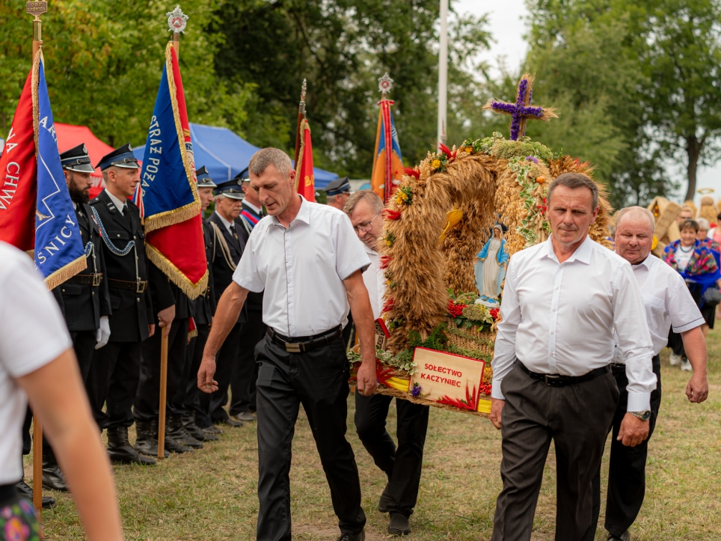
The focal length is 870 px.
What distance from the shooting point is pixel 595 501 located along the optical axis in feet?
17.9

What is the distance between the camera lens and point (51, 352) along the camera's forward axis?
6.29ft

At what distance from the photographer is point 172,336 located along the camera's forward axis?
8.38m

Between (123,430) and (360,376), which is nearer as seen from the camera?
(360,376)

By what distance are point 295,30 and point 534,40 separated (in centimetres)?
2495

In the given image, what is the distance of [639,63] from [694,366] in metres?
45.3

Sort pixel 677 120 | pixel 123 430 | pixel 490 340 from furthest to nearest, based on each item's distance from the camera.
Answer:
pixel 677 120 → pixel 123 430 → pixel 490 340

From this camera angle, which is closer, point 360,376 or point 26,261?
point 26,261

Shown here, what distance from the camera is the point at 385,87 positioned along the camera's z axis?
36.5 ft

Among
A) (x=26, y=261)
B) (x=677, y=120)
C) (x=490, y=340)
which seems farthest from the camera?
(x=677, y=120)

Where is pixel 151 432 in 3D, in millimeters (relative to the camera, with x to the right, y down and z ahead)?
(-1909, 1477, 8032)

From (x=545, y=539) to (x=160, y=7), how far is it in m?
12.9

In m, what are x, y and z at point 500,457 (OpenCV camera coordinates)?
(1.29, 1.72, 8.00)

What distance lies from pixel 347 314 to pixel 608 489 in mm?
1956

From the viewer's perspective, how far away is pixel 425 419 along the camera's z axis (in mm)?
5969

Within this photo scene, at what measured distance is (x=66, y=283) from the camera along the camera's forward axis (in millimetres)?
6674

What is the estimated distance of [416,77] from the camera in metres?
27.2

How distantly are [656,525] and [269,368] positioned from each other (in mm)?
2959

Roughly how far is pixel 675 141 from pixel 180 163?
46159 mm

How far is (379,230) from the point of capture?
6.55 m

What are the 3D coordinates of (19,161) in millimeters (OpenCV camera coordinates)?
(-2380, -763, 6187)

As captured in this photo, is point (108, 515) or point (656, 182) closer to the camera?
point (108, 515)

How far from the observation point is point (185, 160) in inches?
305
